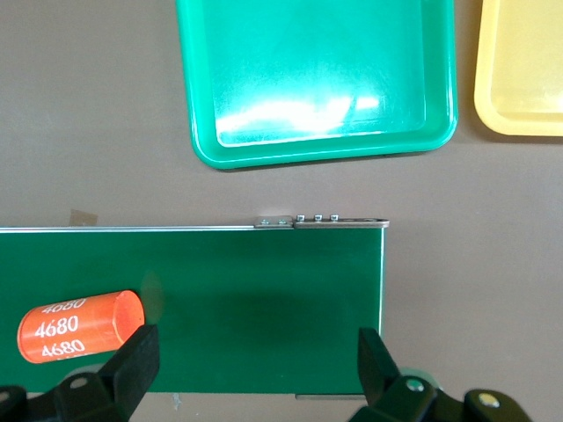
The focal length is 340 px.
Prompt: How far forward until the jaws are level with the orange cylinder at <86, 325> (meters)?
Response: About 0.10 meters.

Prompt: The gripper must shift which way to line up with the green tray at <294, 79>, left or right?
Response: Right, judging by the image.

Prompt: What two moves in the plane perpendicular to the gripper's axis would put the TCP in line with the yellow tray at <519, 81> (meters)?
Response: Move the gripper 0.24 meters right and 0.17 meters up.

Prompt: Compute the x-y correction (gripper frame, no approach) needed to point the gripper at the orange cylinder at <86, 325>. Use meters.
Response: Go 0.14 meters left and 0.04 meters down.

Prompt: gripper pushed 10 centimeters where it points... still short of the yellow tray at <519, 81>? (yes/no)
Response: yes

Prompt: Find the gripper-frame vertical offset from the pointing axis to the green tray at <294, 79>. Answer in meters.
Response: In gripper coordinates, the vertical correction needed to align with the green tray at <294, 79> is 0.17 meters up.

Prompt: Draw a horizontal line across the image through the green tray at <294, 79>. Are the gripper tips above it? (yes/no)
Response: No.

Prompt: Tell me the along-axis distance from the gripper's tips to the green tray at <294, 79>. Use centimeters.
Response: That'd be 20 centimeters.

